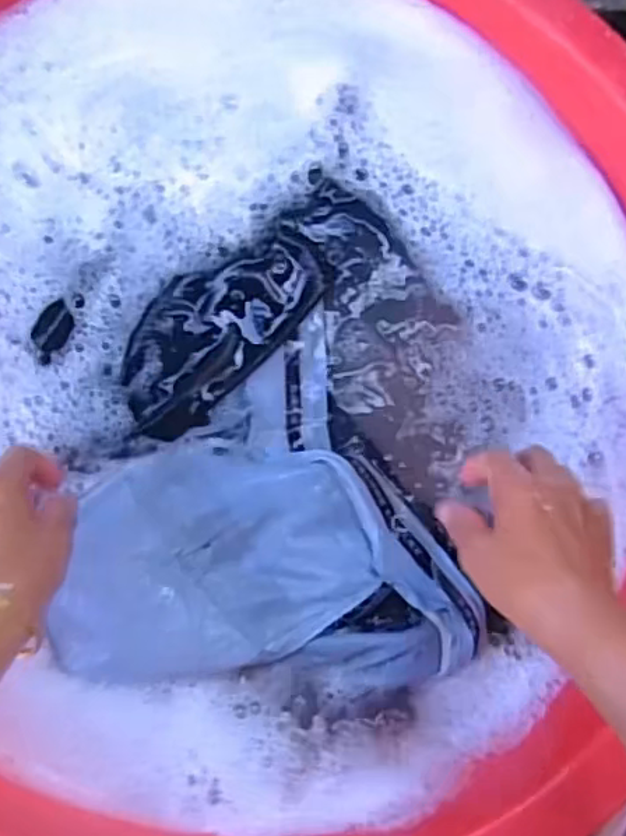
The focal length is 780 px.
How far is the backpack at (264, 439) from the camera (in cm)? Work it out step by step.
Edge pixels: (322, 176), (322, 682)
Physical span ≈ 35.1 cm
Span in the image = 682 - 176 = 506 px
Depth = focal length * physical span / span in the image = 780 * 35.1 / 506 = 54.1 cm
